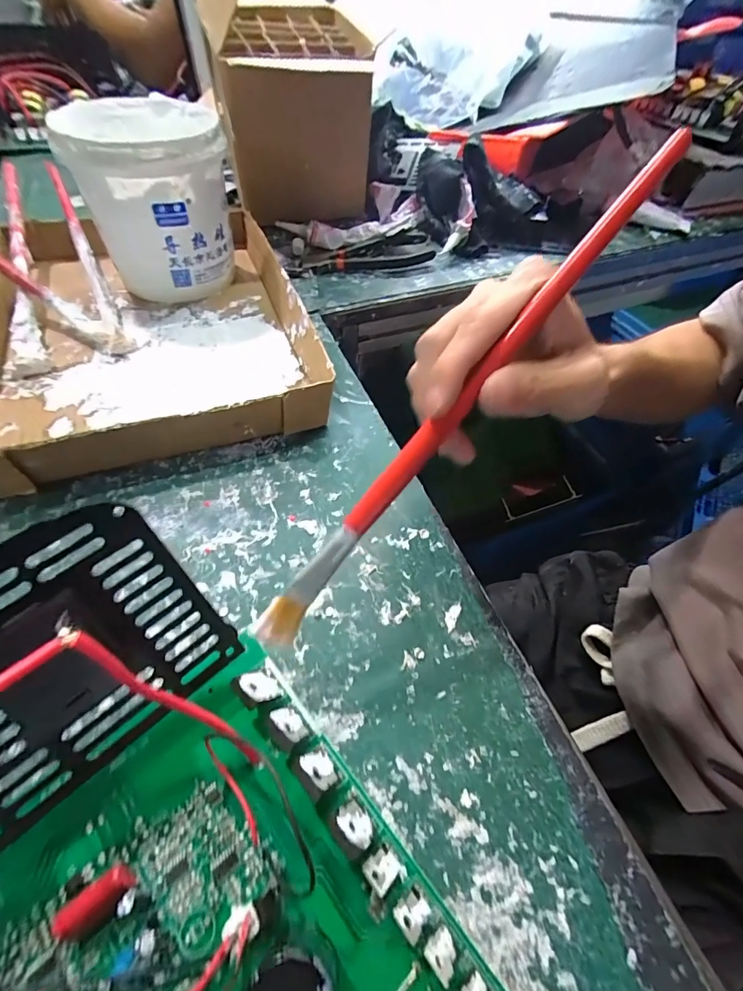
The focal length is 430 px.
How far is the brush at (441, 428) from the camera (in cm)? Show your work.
Opposite edges: (677, 129), (263, 646)
True size across the line of sight ≈ 26.4 cm
Size in pixels = √((677 − 263)² + (646 − 129)²) = 662 px
Depth = focal length × true size / size in pixels = 430 × 26.4 / 662 = 17.1 cm
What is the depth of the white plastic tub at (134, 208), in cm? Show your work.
Opposite edges: (153, 93), (152, 302)
True size across the line of sight ≈ 18.1 cm
Size in pixels = √((153 − 152)² + (302 − 93)²) = 209 px
Depth = focal length × true size / size in pixels = 430 × 18.1 / 209 = 37.2 cm
